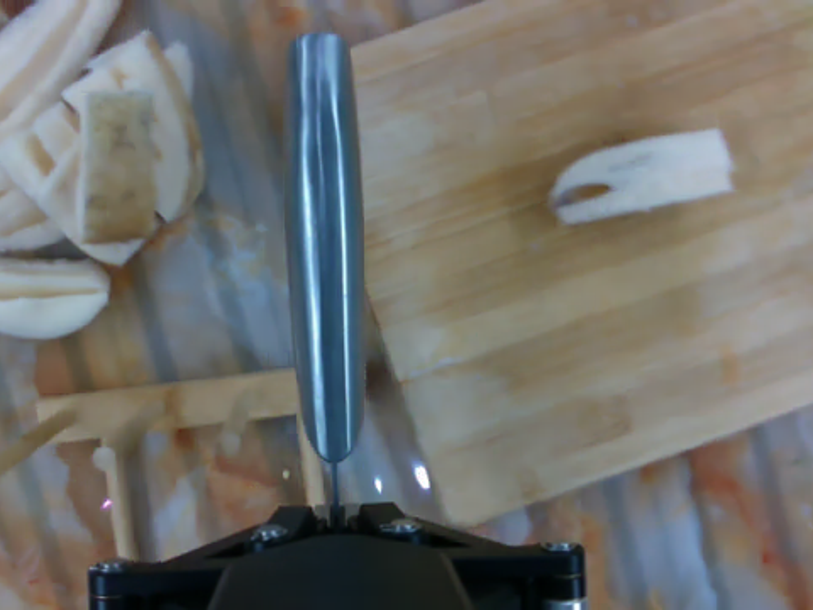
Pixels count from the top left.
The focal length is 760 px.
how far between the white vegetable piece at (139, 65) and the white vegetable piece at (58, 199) Roughly 66 millimeters in a straight line.
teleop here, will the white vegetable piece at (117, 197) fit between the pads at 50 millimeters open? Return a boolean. true
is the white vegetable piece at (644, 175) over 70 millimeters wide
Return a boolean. false
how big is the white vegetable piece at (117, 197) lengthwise Maybe 64 millimeters.
